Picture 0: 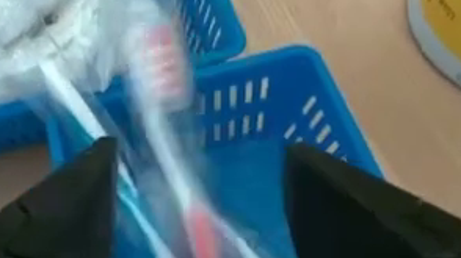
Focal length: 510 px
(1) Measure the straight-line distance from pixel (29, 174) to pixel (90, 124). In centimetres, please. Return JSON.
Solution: {"estimate_cm": 7.3}
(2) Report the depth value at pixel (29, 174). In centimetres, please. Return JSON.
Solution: {"estimate_cm": 23.2}
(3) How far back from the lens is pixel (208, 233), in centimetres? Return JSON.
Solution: {"estimate_cm": 17.7}
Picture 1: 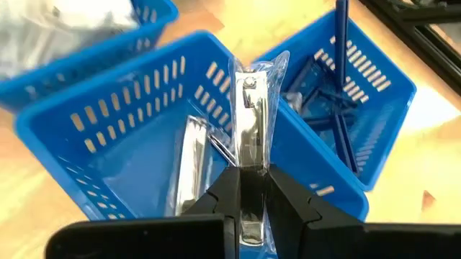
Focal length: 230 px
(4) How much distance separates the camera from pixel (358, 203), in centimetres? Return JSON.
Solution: {"estimate_cm": 14.0}
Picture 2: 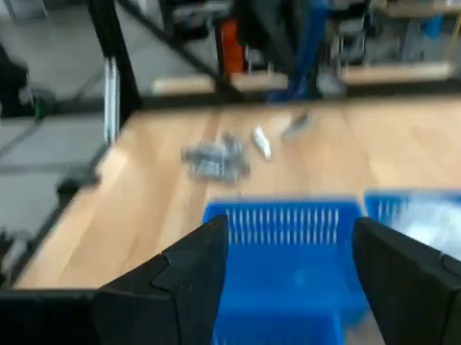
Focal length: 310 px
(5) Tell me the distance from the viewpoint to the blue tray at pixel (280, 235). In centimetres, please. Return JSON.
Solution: {"estimate_cm": 32.9}
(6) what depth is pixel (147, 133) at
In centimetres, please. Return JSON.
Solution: {"estimate_cm": 58.1}
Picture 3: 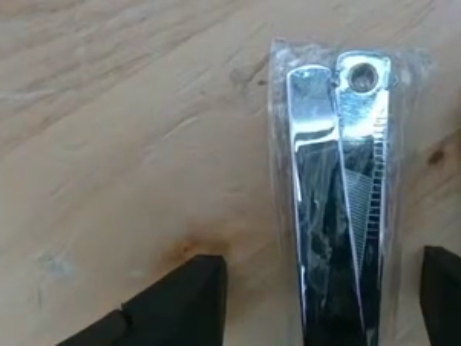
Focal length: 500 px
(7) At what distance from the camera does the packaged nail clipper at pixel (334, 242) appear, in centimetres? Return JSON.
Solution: {"estimate_cm": 9.4}
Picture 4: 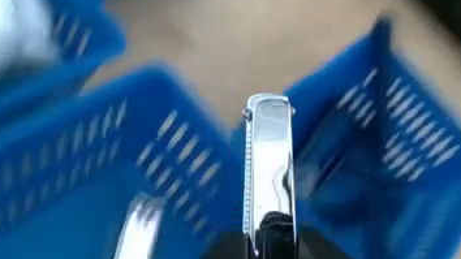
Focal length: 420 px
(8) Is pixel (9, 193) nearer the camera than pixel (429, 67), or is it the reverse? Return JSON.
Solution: {"estimate": "pixel (9, 193)"}
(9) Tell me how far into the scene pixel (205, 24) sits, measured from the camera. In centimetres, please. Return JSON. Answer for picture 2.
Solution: {"estimate_cm": 26.8}
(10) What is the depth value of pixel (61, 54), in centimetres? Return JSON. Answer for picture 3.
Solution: {"estimate_cm": 10.4}
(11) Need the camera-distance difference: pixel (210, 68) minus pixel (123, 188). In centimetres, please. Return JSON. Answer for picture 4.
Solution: {"estimate_cm": 7.1}
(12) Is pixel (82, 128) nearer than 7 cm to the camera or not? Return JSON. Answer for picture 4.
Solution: {"estimate": false}
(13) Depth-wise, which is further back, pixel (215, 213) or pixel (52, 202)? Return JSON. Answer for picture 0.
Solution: {"estimate": "pixel (215, 213)"}
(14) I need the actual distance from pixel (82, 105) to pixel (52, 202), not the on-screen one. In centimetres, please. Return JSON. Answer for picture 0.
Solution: {"estimate_cm": 11.2}
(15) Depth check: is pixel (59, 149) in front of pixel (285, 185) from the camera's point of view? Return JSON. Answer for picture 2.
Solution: {"estimate": false}
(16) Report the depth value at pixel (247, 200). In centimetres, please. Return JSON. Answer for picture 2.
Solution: {"estimate_cm": 32.1}
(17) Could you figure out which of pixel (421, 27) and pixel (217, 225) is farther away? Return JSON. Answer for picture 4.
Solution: {"estimate": "pixel (421, 27)"}
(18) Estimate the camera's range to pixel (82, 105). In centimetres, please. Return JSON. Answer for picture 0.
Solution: {"estimate_cm": 17.9}
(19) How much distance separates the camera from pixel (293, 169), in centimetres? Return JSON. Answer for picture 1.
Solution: {"estimate_cm": 16.4}
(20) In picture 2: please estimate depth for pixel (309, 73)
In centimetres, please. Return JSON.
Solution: {"estimate_cm": 23.0}
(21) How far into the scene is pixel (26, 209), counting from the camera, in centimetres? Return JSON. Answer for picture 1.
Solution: {"estimate_cm": 12.4}
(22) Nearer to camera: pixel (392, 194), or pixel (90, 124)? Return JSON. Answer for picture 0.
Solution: {"estimate": "pixel (392, 194)"}
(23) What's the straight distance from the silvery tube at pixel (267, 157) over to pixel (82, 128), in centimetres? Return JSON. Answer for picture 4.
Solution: {"estimate_cm": 8.0}
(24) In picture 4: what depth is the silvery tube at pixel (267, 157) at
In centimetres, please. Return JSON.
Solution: {"estimate_cm": 10.6}
